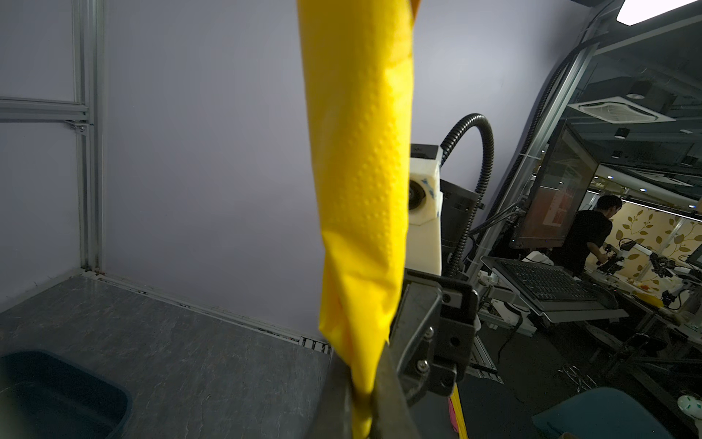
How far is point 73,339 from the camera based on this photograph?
0.516 metres

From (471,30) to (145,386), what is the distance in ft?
3.134

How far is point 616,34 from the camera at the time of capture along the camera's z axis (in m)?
0.456

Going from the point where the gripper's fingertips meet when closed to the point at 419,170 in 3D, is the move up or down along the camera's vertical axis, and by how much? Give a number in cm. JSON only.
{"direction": "up", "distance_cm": 7.4}

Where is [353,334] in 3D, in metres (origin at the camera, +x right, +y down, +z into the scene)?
(0.000, 0.029, 0.065)

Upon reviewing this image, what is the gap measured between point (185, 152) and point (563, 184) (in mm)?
881

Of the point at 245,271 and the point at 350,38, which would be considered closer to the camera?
the point at 350,38

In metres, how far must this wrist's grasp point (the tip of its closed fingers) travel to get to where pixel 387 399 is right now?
0.036

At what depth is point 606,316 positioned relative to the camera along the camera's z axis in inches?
24.38

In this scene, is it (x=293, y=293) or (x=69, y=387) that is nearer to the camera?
(x=69, y=387)

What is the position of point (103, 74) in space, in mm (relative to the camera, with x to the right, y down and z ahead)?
(-586, -308, 571)

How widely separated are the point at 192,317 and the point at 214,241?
0.626 feet

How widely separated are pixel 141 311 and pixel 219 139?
1.482 feet

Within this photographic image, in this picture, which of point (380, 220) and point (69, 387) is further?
point (69, 387)

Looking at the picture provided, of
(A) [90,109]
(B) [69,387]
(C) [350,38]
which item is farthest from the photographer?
(A) [90,109]

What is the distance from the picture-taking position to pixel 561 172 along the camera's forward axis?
49.9cm

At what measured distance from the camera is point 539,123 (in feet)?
1.840

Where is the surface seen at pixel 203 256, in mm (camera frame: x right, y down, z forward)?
(-428, 108, 695)

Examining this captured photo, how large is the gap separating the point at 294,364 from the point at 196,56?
0.728 m

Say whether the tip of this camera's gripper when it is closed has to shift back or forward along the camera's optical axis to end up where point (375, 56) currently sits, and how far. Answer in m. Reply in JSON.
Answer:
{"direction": "back", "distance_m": 0.043}

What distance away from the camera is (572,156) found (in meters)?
0.508

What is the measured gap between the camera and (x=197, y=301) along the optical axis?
2.375ft

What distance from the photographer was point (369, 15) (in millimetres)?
48

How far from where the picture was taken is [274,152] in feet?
1.998

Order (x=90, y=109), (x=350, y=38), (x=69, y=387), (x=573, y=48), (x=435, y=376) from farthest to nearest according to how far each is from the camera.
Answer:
(x=90, y=109) → (x=573, y=48) → (x=69, y=387) → (x=435, y=376) → (x=350, y=38)

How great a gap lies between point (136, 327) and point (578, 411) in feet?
5.471

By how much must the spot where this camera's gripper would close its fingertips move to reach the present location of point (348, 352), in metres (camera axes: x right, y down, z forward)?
(-0.001, -0.016, -0.026)
